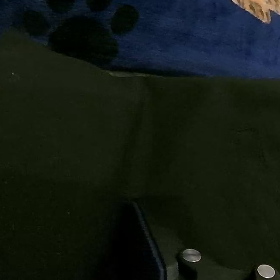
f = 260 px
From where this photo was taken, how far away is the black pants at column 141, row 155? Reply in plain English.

Estimated at 5.6 inches.

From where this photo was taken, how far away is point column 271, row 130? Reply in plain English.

Estimated at 6.9 inches.

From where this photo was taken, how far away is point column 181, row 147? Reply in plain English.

Estimated at 6.0 inches.

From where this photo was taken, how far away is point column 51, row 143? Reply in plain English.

Estimated at 4.0 inches.

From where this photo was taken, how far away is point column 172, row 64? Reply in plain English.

Estimated at 7.6 inches.

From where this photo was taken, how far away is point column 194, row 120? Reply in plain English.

Estimated at 6.4 inches.

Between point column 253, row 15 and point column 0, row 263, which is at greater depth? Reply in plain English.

Point column 253, row 15, it's more distant.

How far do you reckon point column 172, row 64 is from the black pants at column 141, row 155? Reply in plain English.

~3.4 inches

